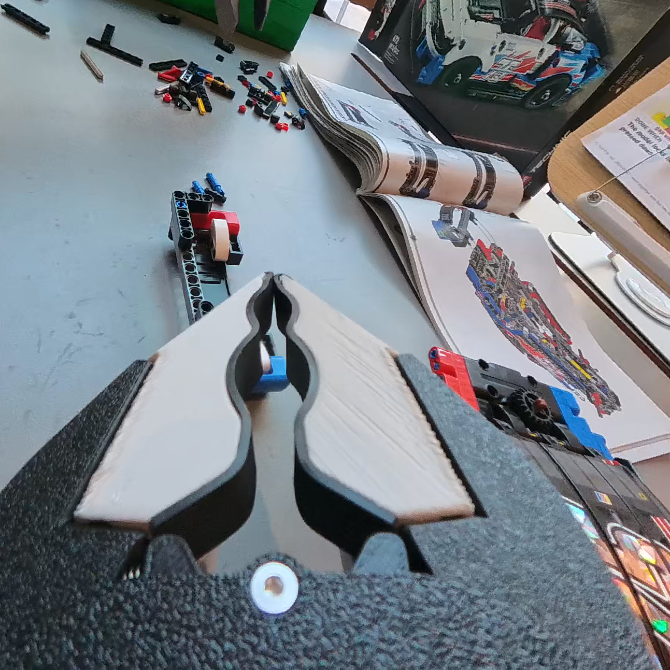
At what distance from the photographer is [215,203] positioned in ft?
0.920

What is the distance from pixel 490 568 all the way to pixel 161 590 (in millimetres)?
44

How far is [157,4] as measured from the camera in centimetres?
45.7

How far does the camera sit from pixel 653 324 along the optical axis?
1.692 ft

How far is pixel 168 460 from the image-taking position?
0.227 ft

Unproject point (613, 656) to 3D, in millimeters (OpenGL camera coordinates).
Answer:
(32, -38, -56)

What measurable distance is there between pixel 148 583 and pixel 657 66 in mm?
608

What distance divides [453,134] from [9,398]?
2.193 feet

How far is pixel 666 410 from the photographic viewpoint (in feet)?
1.327

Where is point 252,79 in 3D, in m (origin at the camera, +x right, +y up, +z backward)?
(-0.098, 0.287, -0.447)

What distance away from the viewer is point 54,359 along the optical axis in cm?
16.3

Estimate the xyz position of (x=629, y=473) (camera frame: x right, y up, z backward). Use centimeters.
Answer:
(12.4, -5.9, -20.5)

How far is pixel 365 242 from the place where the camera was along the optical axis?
0.344 metres

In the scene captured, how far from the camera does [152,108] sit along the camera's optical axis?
1.041ft

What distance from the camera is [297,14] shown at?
0.522 metres
